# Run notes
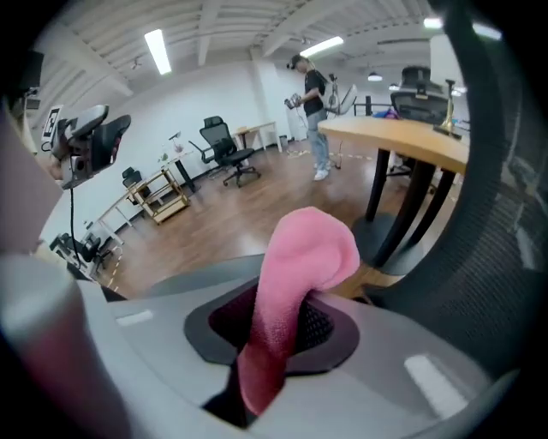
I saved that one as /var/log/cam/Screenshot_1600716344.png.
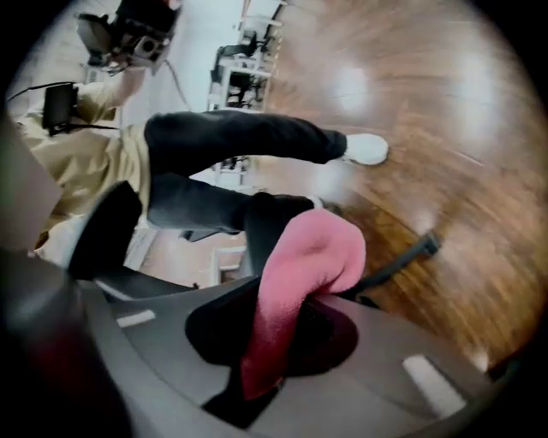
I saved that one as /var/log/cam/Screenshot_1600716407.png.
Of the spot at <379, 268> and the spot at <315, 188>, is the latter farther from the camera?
Yes.
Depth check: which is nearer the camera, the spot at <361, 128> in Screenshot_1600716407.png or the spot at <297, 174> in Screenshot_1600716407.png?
spot at <361, 128> in Screenshot_1600716407.png
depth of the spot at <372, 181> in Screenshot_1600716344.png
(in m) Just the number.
1.25
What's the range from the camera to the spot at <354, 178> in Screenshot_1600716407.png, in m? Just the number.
0.49
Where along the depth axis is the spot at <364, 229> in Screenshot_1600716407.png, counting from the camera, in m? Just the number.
0.45
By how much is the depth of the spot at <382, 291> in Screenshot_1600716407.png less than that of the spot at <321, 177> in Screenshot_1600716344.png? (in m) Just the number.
1.17
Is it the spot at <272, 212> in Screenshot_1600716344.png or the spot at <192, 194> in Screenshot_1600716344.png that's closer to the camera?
spot at <272, 212> in Screenshot_1600716344.png
